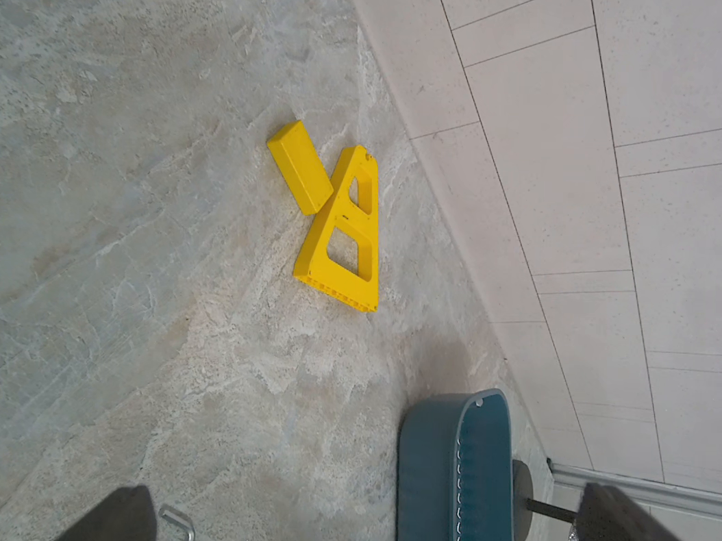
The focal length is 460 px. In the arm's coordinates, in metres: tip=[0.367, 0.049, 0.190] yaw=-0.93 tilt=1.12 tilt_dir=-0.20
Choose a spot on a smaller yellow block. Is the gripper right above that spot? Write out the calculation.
Smaller yellow block: pixel (294, 153)
Spot straight below the gripper: (10, 416)
Gap right in the picture: about 0.146 m
Gap up in the picture: about 0.147 m
Picture right, in the arm's axes = (cos(yaw), sin(yaw)) = (cos(-0.93), sin(-0.93)) = (0.598, -0.802)
Picture up, in the arm's axes = (-sin(yaw), cos(yaw)) = (0.802, 0.598)
Move = gap right * picture right + gap up * picture up = 0.146 * (0.598, -0.802) + 0.147 * (0.802, 0.598) = (0.205, -0.029) m
Target = tip + move = (0.367, 0.049) + (0.205, -0.029) = (0.572, 0.020) m
Distance to move = sqrt(0.205^2 + (-0.029)^2) = 0.207 m
Lined up (within 0.02 m)? 0.207 >= 0.02, so no
